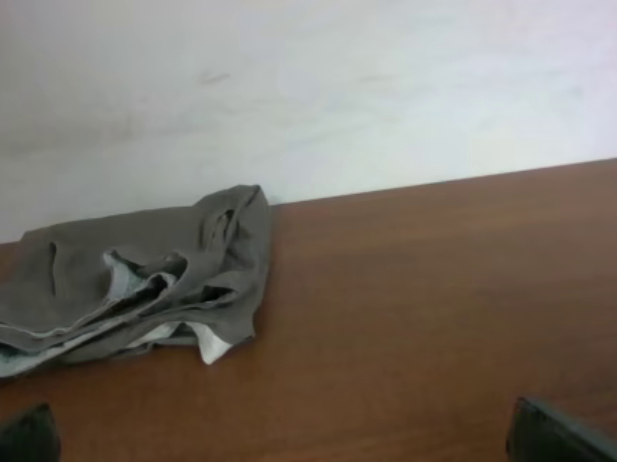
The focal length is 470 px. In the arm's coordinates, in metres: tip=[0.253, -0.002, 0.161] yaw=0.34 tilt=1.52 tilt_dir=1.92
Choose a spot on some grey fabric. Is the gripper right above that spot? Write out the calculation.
Grey fabric: at (118, 274)
Where the gripper would land: below the image
Offset right in the image ≈ -0.159 m
Offset up in the image ≈ 0.274 m
Image right, in the arm's axes = (cos(yaw), sin(yaw)) = (cos(0.34), sin(0.34)) = (0.943, 0.333)
Image up, in the arm's axes = (-sin(yaw), cos(yaw)) = (-0.333, 0.943)
Move = offset right · image right + offset up · image up = -0.159 · (0.943, 0.333) + 0.274 · (-0.333, 0.943) = (-0.241, 0.205) m
New position = tip + move = (0.253, -0.002) + (-0.241, 0.205) = (0.012, 0.203) m
Distance to move = √((-0.241)² + 0.205²) = 0.316 m
Lined up (within 0.02 m)? 0.316 ≥ 0.02, so no
